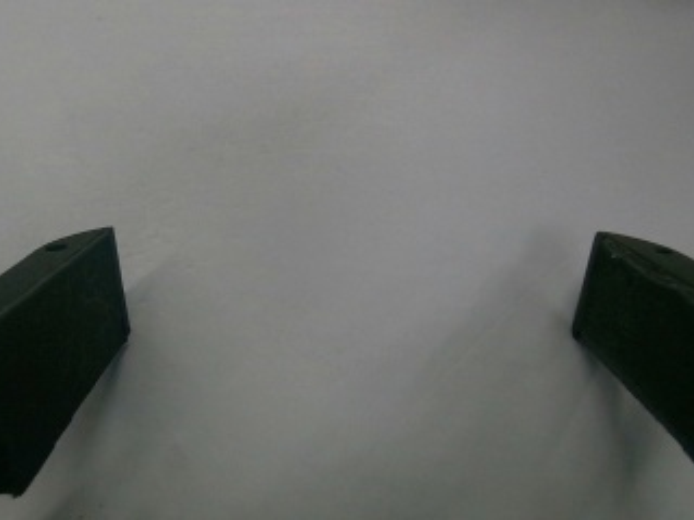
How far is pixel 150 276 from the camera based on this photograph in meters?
0.100

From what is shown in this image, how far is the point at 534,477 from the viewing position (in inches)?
3.50

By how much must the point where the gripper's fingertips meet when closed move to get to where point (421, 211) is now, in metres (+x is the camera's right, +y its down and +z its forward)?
(0.019, -0.007, 0.004)

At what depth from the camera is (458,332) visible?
100mm

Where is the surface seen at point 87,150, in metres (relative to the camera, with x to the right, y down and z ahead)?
(-0.064, -0.027, 0.113)

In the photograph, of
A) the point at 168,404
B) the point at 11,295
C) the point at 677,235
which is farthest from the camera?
the point at 677,235

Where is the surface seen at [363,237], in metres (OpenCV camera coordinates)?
(0.004, -0.005, 0.108)

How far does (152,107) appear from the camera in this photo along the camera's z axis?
11.9cm

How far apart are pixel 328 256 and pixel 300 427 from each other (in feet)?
0.120

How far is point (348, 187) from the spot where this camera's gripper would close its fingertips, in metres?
0.014

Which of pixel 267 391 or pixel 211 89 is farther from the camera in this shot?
pixel 211 89

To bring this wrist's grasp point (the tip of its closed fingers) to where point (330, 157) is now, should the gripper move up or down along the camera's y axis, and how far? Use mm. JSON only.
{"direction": "up", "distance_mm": 21}

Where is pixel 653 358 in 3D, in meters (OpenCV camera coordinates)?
(0.046, 0.015, 0.073)

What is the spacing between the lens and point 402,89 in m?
0.127

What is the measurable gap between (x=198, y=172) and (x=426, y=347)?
67 mm

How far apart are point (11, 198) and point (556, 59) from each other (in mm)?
147

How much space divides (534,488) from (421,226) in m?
0.057

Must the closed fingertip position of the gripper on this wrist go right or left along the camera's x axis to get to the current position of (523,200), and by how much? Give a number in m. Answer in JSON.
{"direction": "right", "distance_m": 0.043}

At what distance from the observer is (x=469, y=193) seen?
115 mm

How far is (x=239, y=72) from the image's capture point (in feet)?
0.413

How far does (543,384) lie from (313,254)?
2.14 inches

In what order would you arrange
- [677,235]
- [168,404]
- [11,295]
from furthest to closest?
[677,235], [168,404], [11,295]

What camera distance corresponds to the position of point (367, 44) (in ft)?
0.437

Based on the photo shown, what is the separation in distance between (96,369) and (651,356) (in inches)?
3.48

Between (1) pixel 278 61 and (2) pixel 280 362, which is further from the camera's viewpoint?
(1) pixel 278 61

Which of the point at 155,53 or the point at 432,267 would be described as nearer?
the point at 432,267

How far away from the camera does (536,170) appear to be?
0.119 metres
